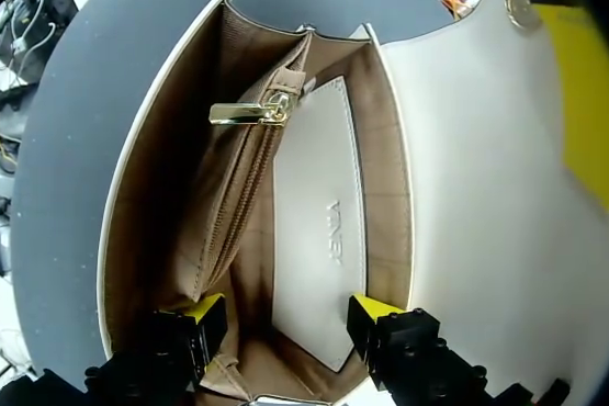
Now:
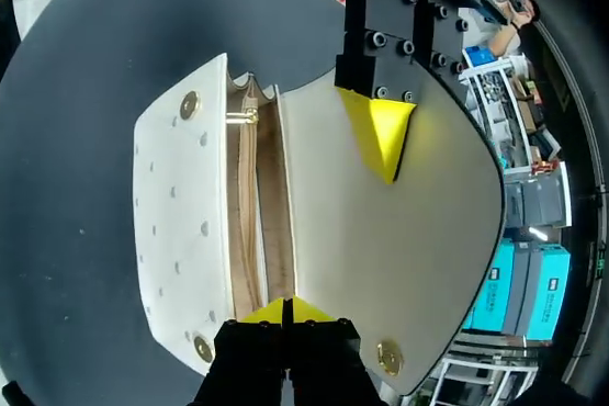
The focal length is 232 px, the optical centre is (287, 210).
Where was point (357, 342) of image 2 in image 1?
on the gripper
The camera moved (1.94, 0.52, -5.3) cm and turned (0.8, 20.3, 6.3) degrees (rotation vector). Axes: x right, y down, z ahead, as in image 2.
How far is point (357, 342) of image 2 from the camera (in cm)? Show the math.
In image 1: it moves with the camera, so can't triangulate
Depth by eye ≈ 7.1 cm
